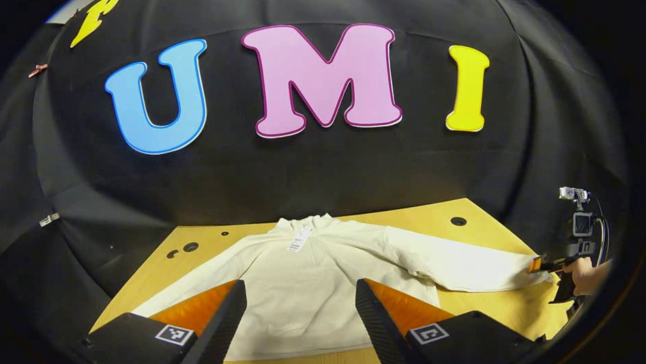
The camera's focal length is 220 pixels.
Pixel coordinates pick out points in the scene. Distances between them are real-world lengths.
* **Euclidean pixel (408, 249)–pixel (147, 129):** 729 millimetres.
* **depth at pixel (443, 212):** 633 millimetres.
* **pixel (147, 129) distance to camera:** 429 millimetres.
* **pixel (468, 82) depth (from camera):** 454 millimetres.
* **more remote of pixel (222, 103) and pixel (348, 236):** Pixel (348, 236).
* **pixel (181, 139) depth:** 461 millimetres.
